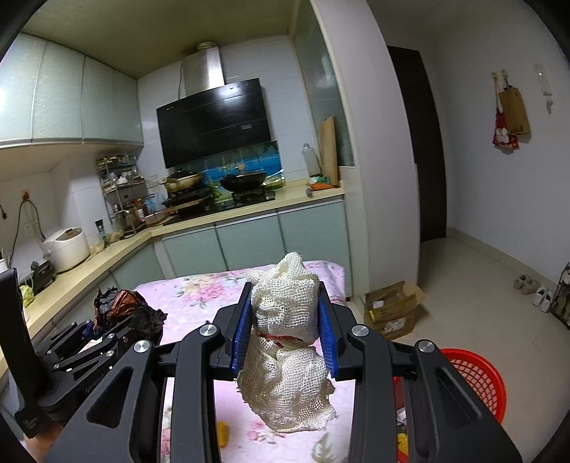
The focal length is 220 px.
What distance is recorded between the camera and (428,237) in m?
2.000

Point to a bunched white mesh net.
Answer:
(286, 341)

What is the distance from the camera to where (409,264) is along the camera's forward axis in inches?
41.91

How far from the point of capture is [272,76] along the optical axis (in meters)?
1.461

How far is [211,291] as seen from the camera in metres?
0.565

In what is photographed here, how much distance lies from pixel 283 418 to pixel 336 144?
125.2 cm

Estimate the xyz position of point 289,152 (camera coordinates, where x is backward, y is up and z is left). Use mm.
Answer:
(-1658, 615, -38)

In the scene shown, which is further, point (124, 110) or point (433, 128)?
point (433, 128)

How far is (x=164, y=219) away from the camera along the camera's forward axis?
1495mm

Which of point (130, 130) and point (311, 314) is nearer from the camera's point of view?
point (311, 314)

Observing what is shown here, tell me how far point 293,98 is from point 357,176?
102.0 centimetres

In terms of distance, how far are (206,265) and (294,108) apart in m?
1.320

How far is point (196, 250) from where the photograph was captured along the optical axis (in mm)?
1248

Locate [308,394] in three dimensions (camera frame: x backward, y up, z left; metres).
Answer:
(-0.078, -0.071, -0.010)

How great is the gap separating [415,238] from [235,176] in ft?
3.465

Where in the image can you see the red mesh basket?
[477, 381]

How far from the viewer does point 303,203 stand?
3.989 feet

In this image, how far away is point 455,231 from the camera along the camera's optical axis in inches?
72.81

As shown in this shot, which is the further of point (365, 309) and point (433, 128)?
point (433, 128)
